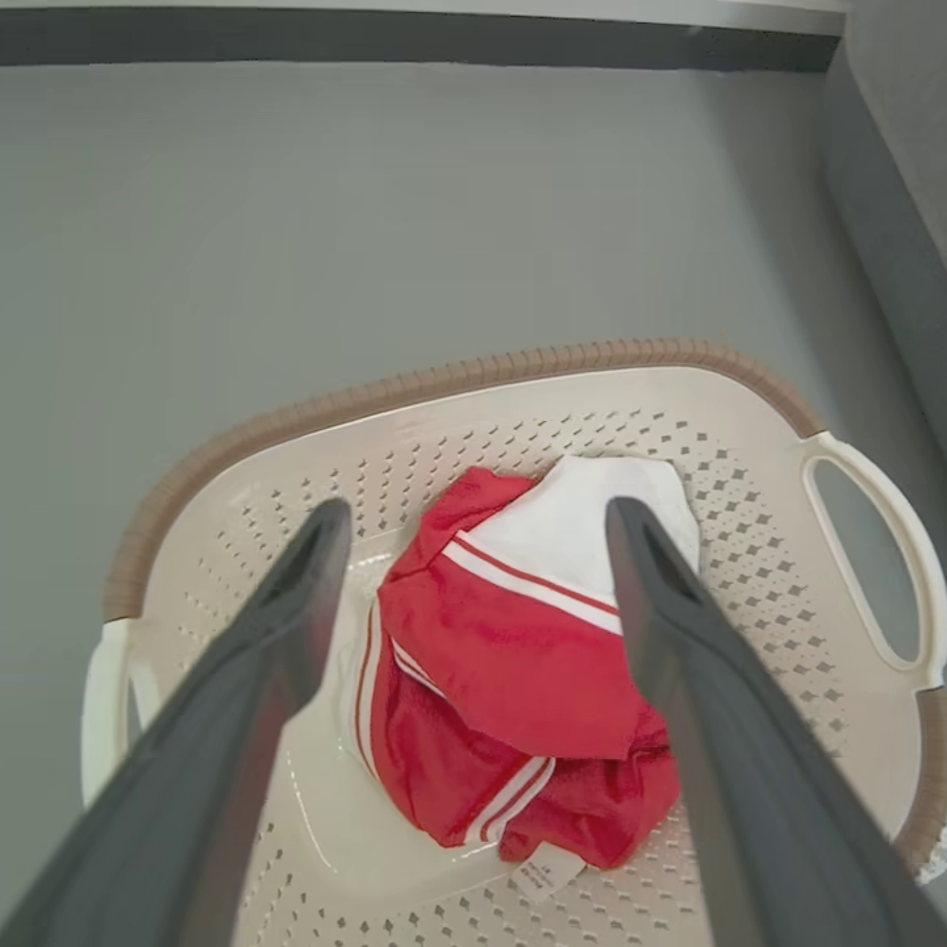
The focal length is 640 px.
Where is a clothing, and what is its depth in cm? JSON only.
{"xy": [512, 734], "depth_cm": 28.8}
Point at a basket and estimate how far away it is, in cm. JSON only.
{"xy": [354, 883], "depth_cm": 30.3}
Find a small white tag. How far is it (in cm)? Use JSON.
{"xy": [553, 866], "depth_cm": 30.5}
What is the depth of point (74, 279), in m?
0.37
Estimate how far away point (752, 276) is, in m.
0.50
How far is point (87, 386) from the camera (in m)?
0.35
